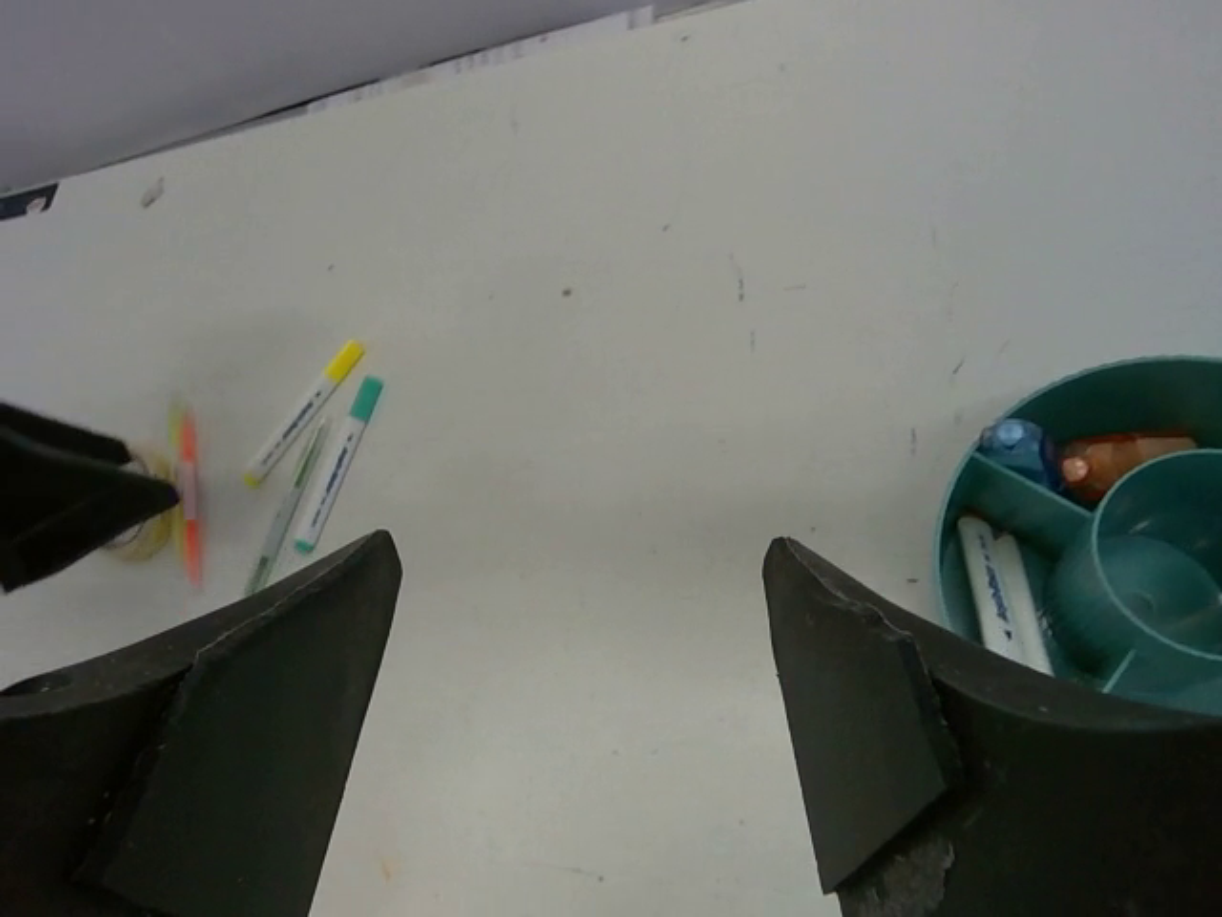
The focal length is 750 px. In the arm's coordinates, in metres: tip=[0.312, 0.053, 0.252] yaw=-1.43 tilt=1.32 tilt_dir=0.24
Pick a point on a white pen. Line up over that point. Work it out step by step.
White pen: pixel (995, 585)
Going straight down, the gripper lands at: (777, 692)
Gap right in the image ≈ 0.092 m
Gap up in the image ≈ 0.024 m
Image right, in the arm's axes = (cos(yaw), sin(yaw)) = (cos(-1.43), sin(-1.43)) = (0.140, -0.990)
Image up, in the arm's axes = (-sin(yaw), cos(yaw)) = (0.990, 0.140)
Move = gap right * image right + gap up * image up = 0.092 * (0.140, -0.990) + 0.024 * (0.990, 0.140) = (0.037, -0.088) m
Goal = tip + move = (0.312, 0.053) + (0.037, -0.088) = (0.349, -0.035) m
Length of the move = sqrt(0.037^2 + (-0.088)^2) = 0.095 m
Lined up already (within 0.02 m)? 0.095 >= 0.02, so no
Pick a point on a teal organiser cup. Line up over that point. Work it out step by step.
Teal organiser cup: pixel (1146, 392)
Going straight down, the gripper lands at: (777, 692)
Gap right in the image ≈ 0.153 m
Gap up in the image ≈ 0.087 m
Image right, in the arm's axes = (cos(yaw), sin(yaw)) = (cos(-1.43), sin(-1.43)) = (0.140, -0.990)
Image up, in the arm's axes = (-sin(yaw), cos(yaw)) = (0.990, 0.140)
Move = gap right * image right + gap up * image up = 0.153 * (0.140, -0.990) + 0.087 * (0.990, 0.140) = (0.108, -0.139) m
Goal = tip + move = (0.312, 0.053) + (0.108, -0.139) = (0.420, -0.086) m
Length of the move = sqrt(0.108^2 + (-0.139)^2) = 0.176 m
Lined up already (within 0.02 m)? 0.176 >= 0.02, so no
